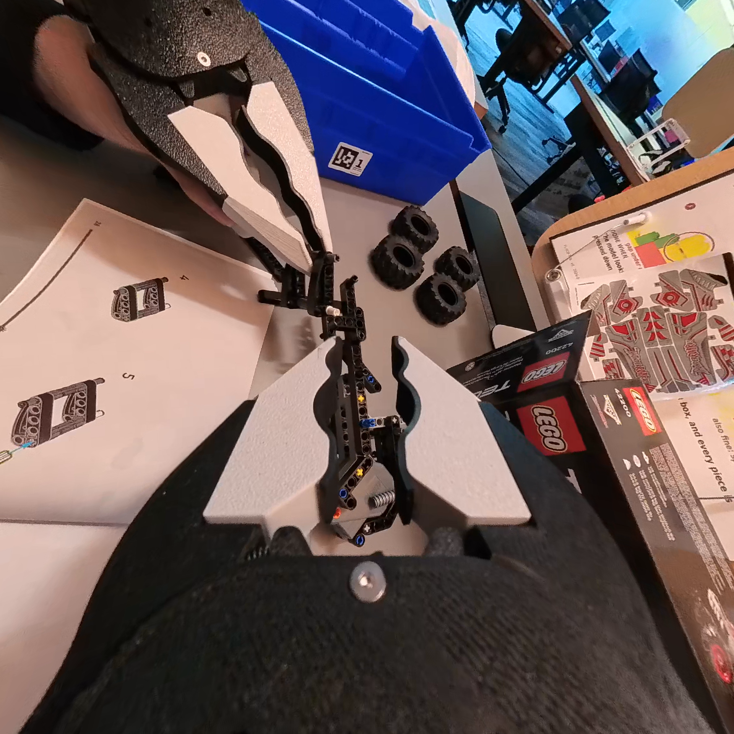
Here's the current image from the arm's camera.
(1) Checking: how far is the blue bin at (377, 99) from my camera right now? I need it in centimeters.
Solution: 26.4
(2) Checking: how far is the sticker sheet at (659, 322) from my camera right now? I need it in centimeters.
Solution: 25.0
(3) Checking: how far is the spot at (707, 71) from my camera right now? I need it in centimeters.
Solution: 123.7
